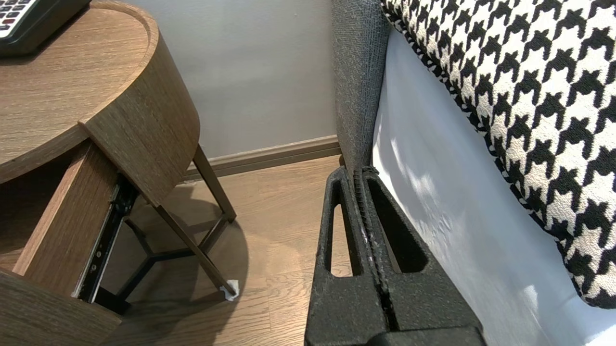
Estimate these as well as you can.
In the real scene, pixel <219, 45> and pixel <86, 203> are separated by 437 millimetres, point to point.
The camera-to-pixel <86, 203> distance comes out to 308 millimetres.
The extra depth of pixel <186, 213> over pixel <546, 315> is 690 millimetres.
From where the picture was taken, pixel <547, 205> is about 155 millimetres away.
